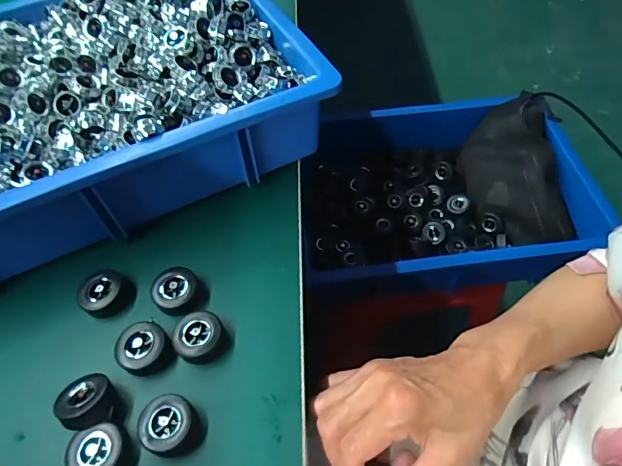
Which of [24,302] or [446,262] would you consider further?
[446,262]

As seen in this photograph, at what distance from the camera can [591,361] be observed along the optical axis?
0.394 metres

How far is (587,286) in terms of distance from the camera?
37.6 centimetres

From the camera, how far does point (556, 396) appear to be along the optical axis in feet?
1.253

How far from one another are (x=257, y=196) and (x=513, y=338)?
0.246 meters

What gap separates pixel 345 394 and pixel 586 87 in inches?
66.64

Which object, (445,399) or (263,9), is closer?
(445,399)

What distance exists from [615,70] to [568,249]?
4.586 feet

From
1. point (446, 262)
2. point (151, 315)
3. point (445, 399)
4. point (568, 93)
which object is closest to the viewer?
point (445, 399)

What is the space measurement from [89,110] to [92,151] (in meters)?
0.039

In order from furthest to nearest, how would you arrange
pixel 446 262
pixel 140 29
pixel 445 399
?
pixel 446 262 → pixel 140 29 → pixel 445 399

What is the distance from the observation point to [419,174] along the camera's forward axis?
759 mm

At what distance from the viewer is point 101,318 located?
36.4 centimetres

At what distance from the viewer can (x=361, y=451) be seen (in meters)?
0.296

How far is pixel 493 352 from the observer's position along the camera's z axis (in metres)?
0.329

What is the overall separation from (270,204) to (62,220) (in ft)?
0.563

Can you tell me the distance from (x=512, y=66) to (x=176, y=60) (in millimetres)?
1631

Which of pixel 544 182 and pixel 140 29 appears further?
pixel 544 182

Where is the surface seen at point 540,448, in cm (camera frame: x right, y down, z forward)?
(17.2, 16.2, 33.9)

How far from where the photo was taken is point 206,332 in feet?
1.122

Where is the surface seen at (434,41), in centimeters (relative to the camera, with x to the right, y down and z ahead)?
(45.8, -70.8, 166.6)

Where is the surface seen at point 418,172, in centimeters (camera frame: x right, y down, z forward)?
(18.2, -10.2, 76.1)

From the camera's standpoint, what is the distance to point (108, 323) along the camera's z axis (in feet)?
1.188
